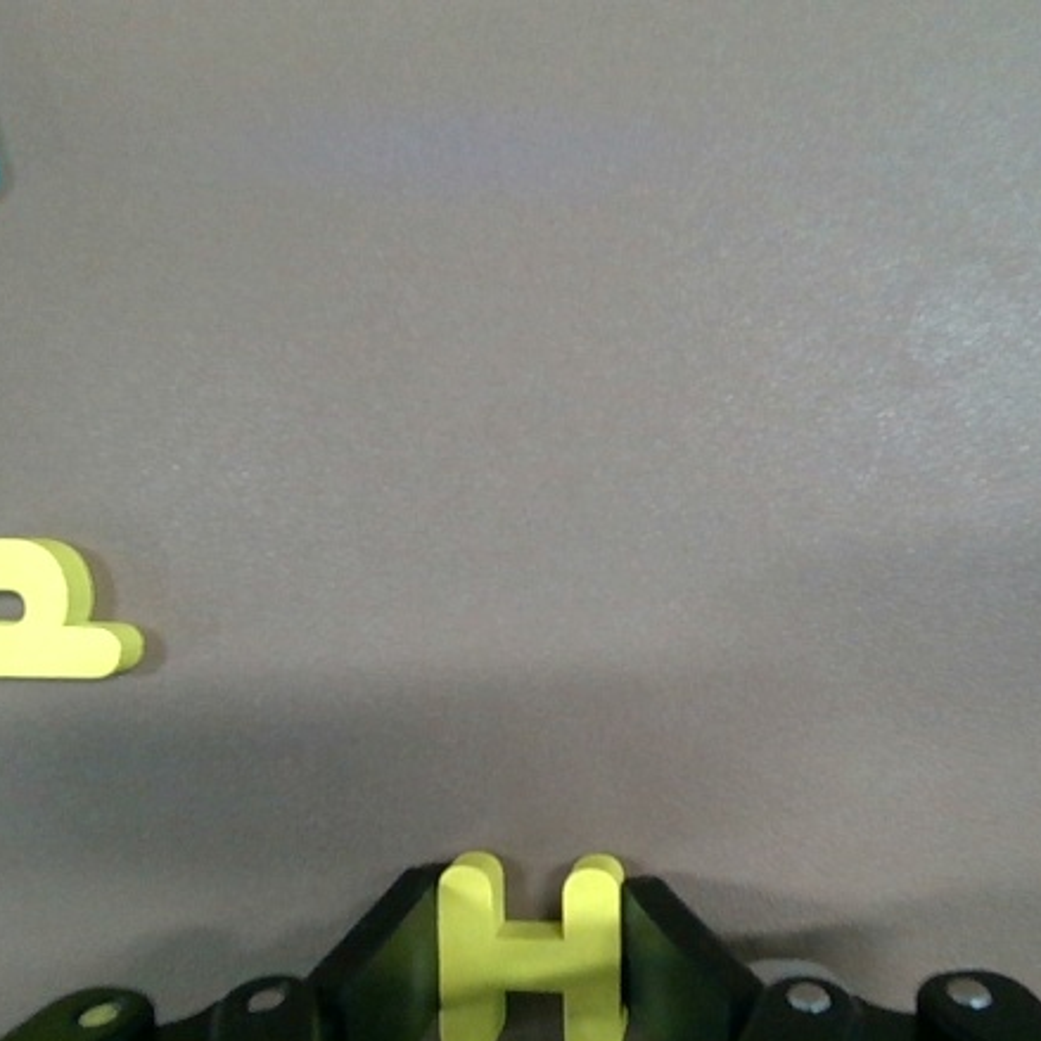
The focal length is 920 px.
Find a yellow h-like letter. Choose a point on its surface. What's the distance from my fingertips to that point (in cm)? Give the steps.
Where the fingertips would meet: pixel (536, 906), depth ≈ 16.4 cm
Yellow h-like letter: pixel (494, 959), depth ≈ 14.2 cm
Ahead = object depth - fingertip depth = 14.2 - 16.4 = -2.2 cm
Right of the fingertips ≈ -0.5 cm
Down from the fingertips ≈ 0.0 cm
Distance = √(ahead² + right² + down²) = √((-2.2)² + (-0.5)² + 0.0²) = 2.3 cm
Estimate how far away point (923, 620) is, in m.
0.147
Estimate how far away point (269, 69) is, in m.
0.155
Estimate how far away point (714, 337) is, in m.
0.149
